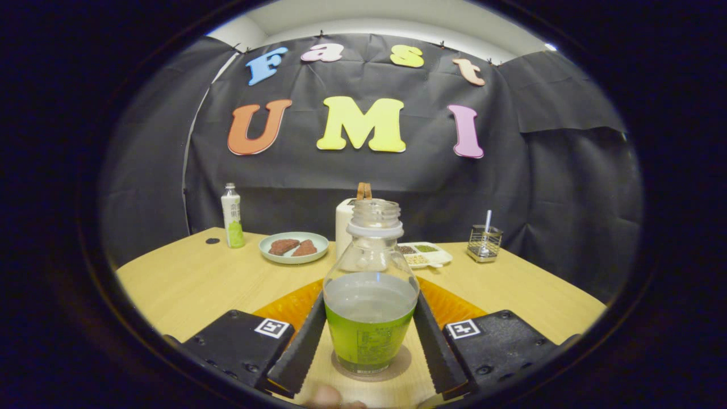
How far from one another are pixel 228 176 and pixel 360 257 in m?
0.78

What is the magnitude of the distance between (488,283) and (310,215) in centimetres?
59.5

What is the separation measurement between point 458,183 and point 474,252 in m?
0.35

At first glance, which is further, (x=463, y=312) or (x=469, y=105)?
(x=469, y=105)

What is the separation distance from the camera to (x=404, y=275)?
0.10 meters

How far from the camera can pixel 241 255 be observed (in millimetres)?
386

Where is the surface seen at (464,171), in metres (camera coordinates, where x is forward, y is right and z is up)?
(0.665, 0.394, 0.175)

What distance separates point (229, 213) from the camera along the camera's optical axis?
403mm

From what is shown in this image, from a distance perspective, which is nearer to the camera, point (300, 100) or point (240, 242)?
point (240, 242)

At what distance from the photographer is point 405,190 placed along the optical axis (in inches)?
25.78

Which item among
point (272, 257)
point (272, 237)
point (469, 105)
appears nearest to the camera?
point (272, 257)

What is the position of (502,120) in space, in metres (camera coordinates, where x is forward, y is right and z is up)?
(0.638, 0.689, 0.519)

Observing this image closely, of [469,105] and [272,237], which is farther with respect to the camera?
[469,105]

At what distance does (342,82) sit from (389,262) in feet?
2.85

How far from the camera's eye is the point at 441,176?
2.166ft

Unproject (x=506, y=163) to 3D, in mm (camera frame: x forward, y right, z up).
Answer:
(665, 663, 248)

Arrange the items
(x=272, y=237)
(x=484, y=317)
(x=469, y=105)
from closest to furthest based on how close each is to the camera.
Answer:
1. (x=484, y=317)
2. (x=272, y=237)
3. (x=469, y=105)

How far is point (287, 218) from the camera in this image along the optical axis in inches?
24.66

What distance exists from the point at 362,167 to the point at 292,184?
266 mm

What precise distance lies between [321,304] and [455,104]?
0.93m

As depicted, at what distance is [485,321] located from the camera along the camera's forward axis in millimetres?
61

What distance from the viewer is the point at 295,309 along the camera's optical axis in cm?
9.5

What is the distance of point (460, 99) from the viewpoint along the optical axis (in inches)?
25.13
